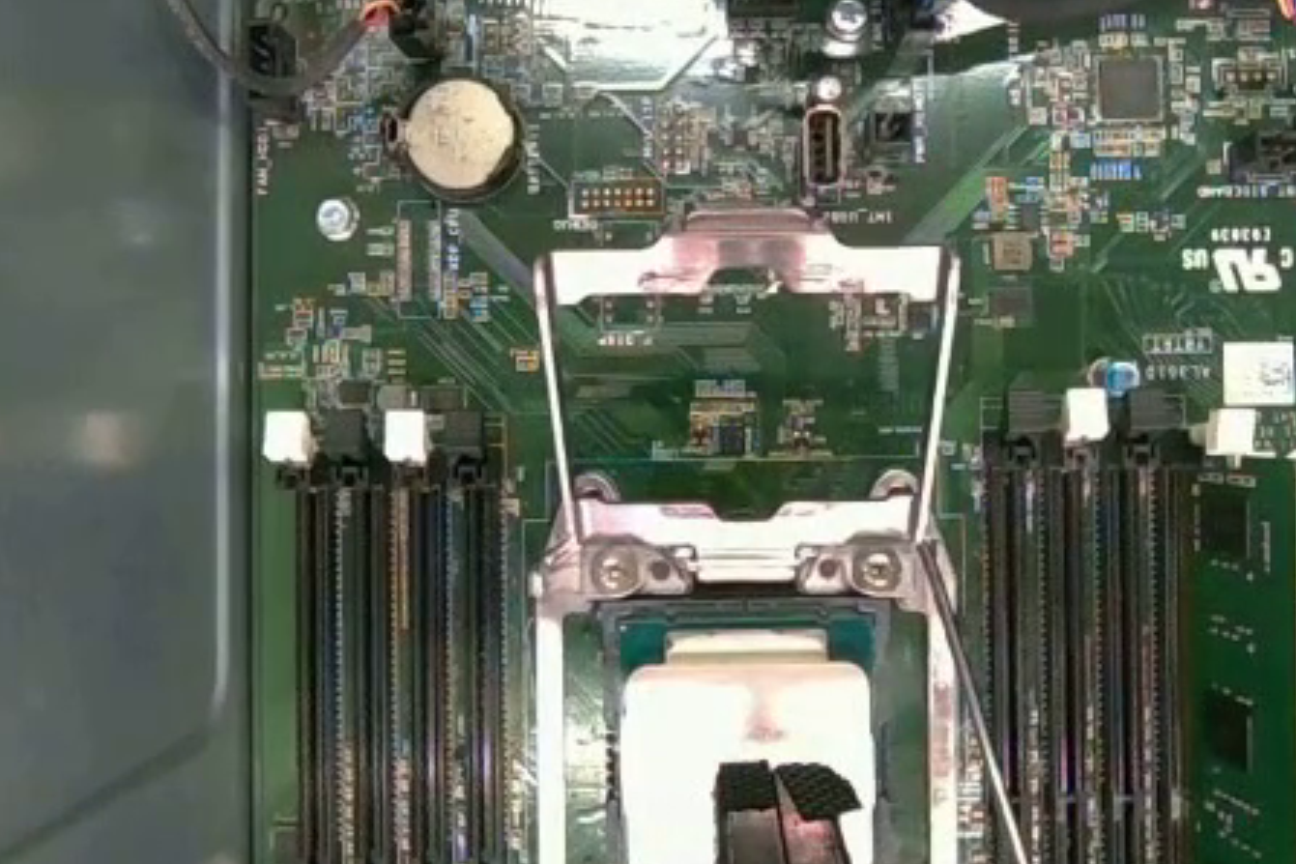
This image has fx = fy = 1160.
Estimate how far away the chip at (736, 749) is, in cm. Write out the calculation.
Real size ≈ 4.4 cm
Opposite edges: (619, 757), (874, 741)
Size in pixels = √((874 − 619)² + (757 − 741)²) = 256 px
Distance from the camera = focal length × real size / size in pixels = 1160 × 4.4 / 256 = 19.9 cm
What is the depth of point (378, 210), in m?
0.213
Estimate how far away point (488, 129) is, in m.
0.206
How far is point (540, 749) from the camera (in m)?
0.207
